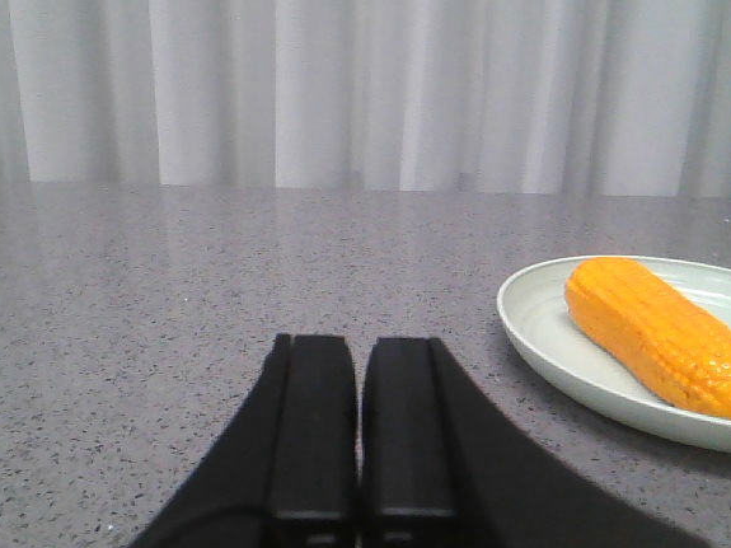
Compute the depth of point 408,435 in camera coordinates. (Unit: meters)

0.090 meters

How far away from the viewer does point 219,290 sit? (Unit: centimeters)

43.8 centimeters

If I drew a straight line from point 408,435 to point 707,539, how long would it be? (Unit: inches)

7.6 inches

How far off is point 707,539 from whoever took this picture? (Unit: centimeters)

22.8 centimeters

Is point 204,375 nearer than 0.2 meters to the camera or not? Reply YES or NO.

NO

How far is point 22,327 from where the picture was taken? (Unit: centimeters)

38.1 centimeters

